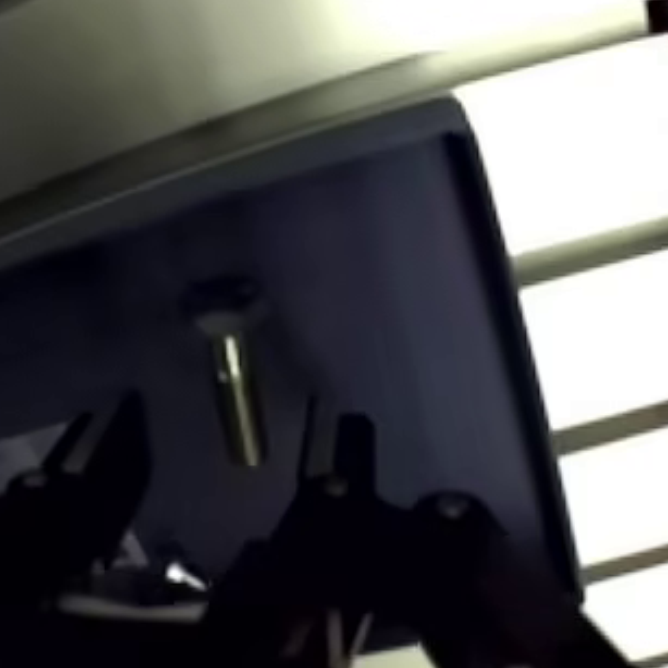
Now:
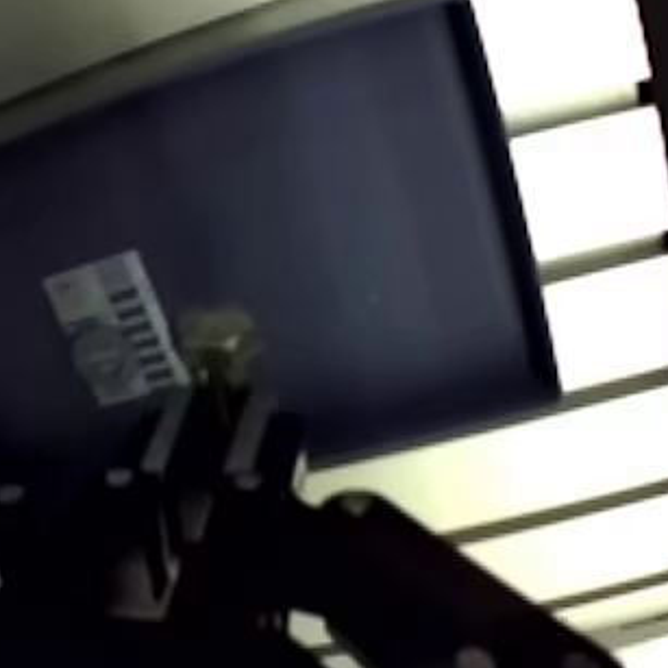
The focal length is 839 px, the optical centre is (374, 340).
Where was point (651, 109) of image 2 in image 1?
out of view
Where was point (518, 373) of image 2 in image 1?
[535, 554]
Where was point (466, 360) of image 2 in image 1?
hidden
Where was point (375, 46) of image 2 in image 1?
[352, 178]
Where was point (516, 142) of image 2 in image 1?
[536, 289]
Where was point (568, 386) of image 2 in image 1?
[594, 556]
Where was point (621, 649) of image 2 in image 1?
out of view
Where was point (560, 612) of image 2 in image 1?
out of view
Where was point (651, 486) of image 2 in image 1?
out of view
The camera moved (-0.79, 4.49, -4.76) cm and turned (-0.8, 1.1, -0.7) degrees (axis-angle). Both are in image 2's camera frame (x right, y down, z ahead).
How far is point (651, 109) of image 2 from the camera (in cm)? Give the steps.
Same point in image 1: out of view, so can't triangulate
Estimated depth ~ 23.7 cm
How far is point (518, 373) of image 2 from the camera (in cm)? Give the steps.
Same point in image 1: (535, 554)
Lens distortion: too large to triangulate
Estimated depth ~ 26.7 cm
